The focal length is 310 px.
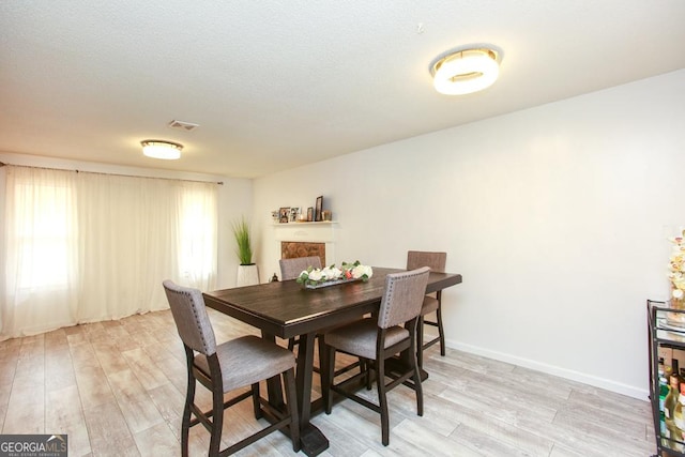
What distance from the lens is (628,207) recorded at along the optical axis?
2248mm

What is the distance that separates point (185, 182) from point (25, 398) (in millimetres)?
3434

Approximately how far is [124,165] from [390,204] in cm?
395

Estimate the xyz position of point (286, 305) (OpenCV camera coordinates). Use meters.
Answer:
(-0.32, 0.45, 1.79)

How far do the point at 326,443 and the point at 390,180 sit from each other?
2.73m

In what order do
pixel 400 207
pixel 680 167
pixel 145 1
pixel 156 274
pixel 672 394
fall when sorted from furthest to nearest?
pixel 156 274
pixel 400 207
pixel 680 167
pixel 672 394
pixel 145 1

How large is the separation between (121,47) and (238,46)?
62 centimetres

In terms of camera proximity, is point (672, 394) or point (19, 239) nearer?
point (672, 394)

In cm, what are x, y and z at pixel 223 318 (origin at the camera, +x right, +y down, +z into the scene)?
(-168, 127, 435)

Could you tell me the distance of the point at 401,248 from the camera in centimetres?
359

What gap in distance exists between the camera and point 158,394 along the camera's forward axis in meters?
2.39

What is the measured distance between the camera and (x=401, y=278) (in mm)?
1762

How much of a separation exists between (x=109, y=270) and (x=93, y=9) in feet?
13.6

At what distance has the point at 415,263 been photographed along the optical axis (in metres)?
3.17

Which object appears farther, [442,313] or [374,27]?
[442,313]

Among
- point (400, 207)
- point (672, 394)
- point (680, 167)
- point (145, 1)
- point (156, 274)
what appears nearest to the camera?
point (145, 1)

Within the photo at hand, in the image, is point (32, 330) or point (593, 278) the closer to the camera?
point (593, 278)

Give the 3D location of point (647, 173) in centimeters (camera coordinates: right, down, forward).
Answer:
(216, -39, 219)

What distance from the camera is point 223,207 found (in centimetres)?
571

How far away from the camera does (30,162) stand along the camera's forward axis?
3.92 meters

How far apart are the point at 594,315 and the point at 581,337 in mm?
209

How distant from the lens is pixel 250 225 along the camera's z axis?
609 centimetres

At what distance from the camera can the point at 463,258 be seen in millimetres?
3088
